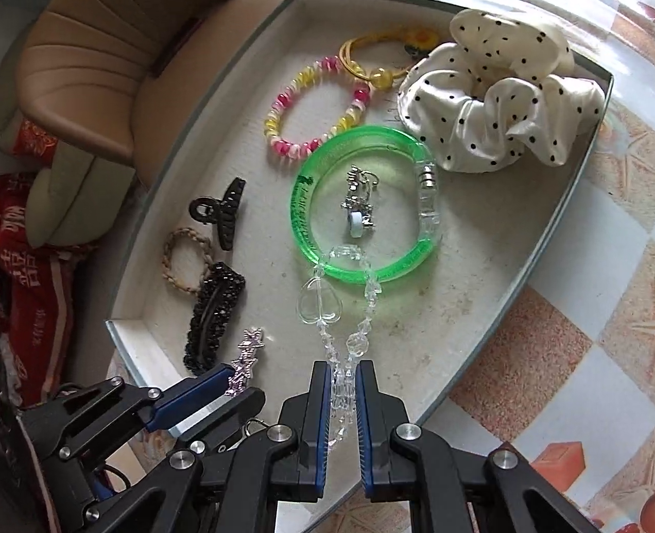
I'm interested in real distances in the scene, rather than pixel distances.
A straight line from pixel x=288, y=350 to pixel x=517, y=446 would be 5.1 inches long.
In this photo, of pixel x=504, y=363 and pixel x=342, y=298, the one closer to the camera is pixel x=504, y=363.
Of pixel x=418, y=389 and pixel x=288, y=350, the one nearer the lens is pixel x=418, y=389.
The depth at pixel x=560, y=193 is 4.5 inches.
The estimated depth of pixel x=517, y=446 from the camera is 4.4 inches.
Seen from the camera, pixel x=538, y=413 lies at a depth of 4.4 inches.
